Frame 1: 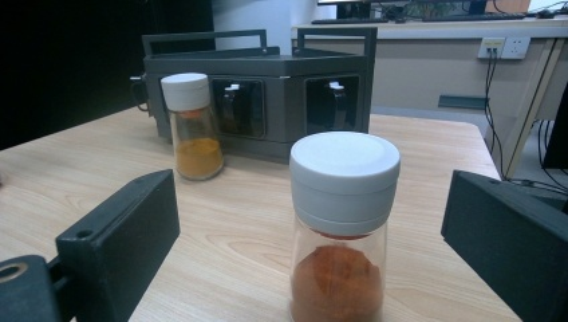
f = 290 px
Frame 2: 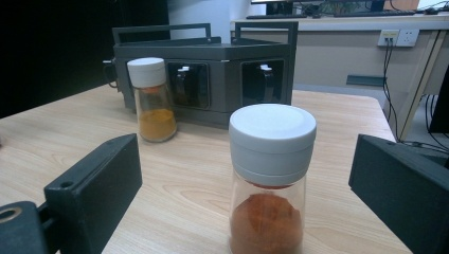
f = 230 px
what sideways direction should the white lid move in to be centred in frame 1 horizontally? right
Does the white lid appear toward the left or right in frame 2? left
